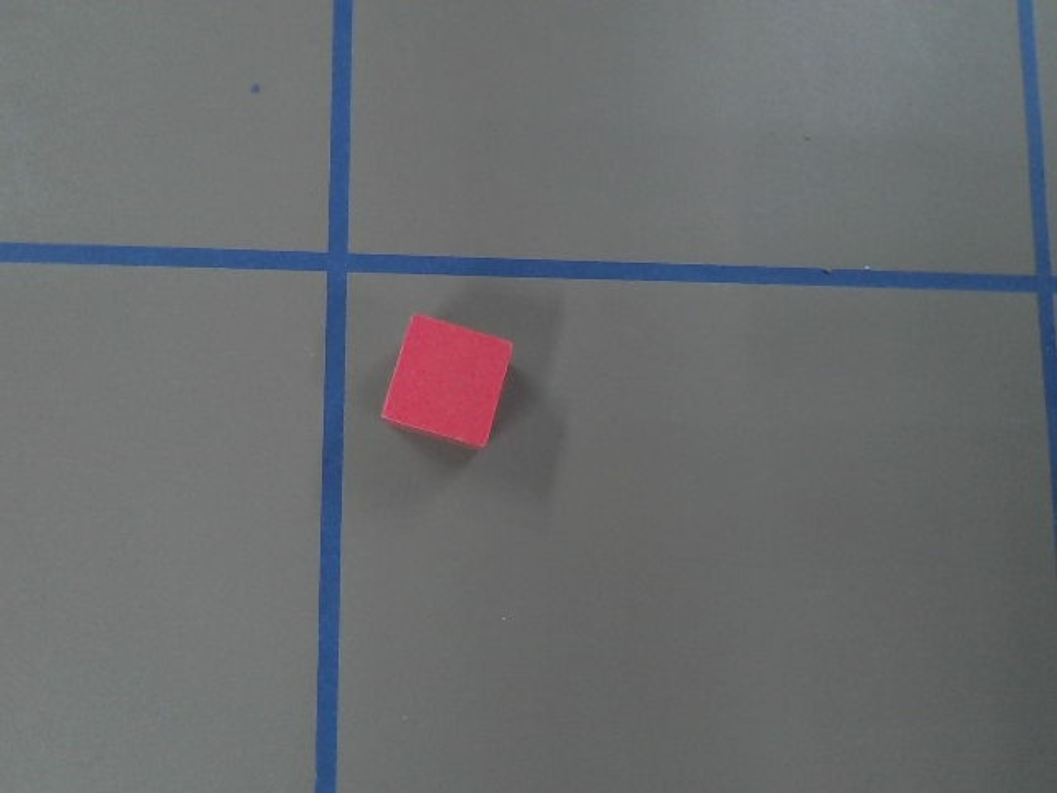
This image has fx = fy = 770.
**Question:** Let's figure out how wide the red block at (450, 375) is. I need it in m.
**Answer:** ~0.049 m

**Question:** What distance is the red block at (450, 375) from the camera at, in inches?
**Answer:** ~13.8 in

